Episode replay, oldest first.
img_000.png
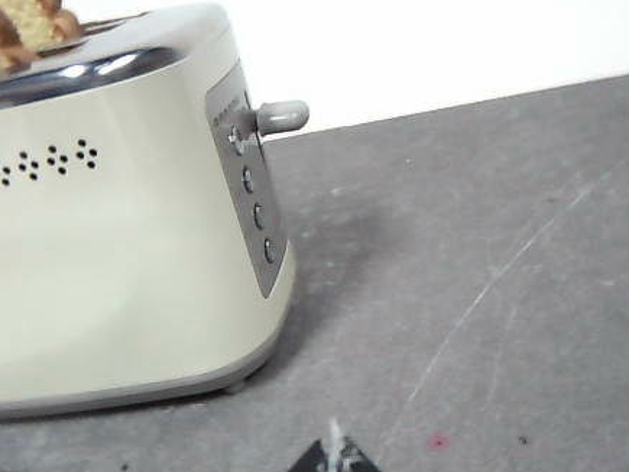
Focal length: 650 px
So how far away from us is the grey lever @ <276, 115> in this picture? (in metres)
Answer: Approximately 0.358 m
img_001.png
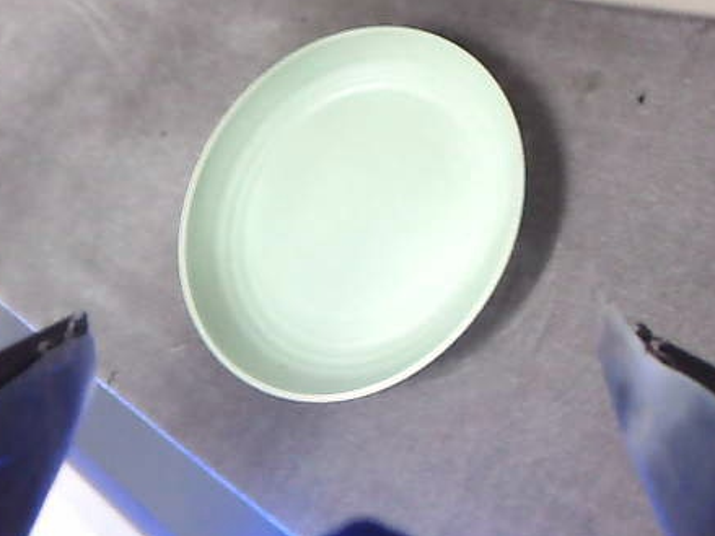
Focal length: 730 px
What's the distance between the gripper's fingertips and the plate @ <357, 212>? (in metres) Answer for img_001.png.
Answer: Approximately 0.250 m
